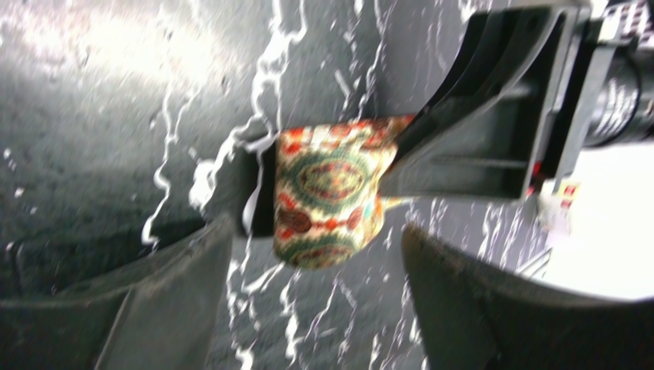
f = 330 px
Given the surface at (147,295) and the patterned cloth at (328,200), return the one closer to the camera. surface at (147,295)
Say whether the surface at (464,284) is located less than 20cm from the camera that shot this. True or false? true
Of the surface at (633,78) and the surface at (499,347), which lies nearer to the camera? surface at (499,347)
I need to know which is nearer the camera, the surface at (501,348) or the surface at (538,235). surface at (501,348)
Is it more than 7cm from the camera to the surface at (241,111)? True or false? true
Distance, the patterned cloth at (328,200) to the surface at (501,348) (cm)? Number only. 10
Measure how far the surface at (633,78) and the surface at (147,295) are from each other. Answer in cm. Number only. 24
